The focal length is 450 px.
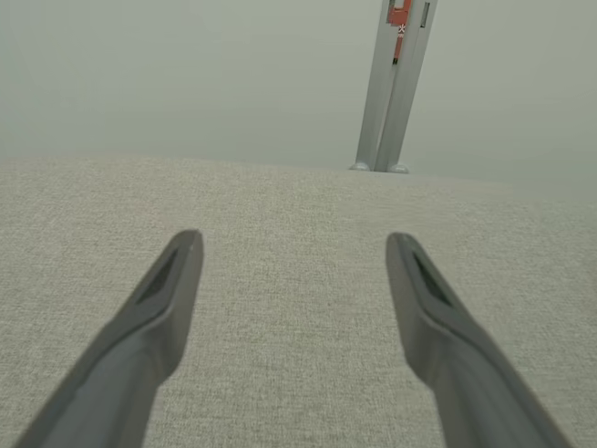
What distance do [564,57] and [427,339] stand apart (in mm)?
783

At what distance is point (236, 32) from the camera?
66.0 cm

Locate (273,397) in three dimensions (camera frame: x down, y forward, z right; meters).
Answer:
(0.084, 0.214, -0.012)

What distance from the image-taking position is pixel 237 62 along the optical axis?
68.3cm

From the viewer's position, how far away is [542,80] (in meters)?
0.717

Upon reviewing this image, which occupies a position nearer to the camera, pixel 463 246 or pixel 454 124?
pixel 463 246

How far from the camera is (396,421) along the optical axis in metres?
0.209

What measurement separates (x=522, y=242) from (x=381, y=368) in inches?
7.30

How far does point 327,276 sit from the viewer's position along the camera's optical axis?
291 mm

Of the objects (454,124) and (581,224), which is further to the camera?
(454,124)

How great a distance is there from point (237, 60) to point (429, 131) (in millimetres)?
339

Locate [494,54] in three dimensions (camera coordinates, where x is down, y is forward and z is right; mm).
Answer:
(-263, 693, 303)

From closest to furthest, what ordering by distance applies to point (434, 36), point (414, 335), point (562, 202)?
point (414, 335), point (562, 202), point (434, 36)

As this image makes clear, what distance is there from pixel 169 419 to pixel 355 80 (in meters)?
0.617

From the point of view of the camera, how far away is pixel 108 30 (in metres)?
0.648

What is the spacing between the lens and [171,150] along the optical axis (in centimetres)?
75.2

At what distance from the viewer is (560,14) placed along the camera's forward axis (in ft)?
2.182

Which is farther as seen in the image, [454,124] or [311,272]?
[454,124]

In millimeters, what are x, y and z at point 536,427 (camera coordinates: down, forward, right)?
(28, 62, 33)

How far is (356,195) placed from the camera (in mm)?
392

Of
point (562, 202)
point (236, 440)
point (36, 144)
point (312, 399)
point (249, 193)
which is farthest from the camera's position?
point (36, 144)

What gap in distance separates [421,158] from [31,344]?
0.686 metres

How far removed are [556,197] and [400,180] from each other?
0.495 ft
